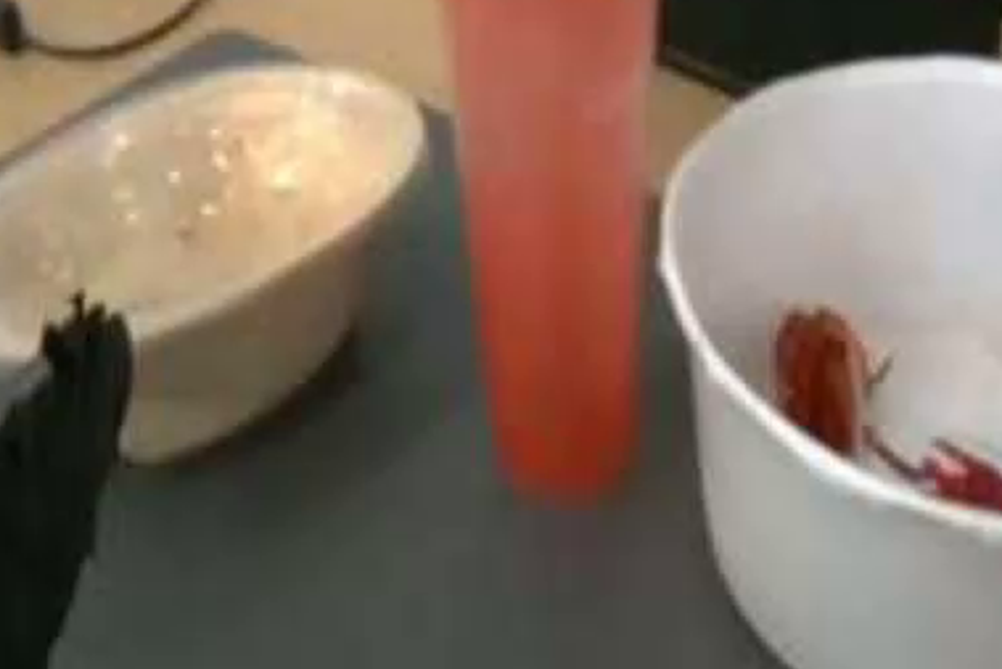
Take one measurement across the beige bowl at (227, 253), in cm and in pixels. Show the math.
Real span ≈ 14.8 cm
Opposite edges: (41, 148), (352, 324)
Span in the image = sqrt((352 - 41)^2 + (324 - 148)^2) = 357 px
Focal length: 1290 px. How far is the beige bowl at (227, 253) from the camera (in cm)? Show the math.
Distance from the camera = focal length * real span / span in the image = 1290 * 14.8 / 357 = 53.5 cm
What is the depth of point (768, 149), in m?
0.520
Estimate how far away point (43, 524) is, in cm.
10.4
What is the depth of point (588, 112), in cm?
42.9
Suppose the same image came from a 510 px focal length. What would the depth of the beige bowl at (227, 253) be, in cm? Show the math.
Distance from the camera = focal length * real span / span in the image = 510 * 14.8 / 357 = 21.1 cm
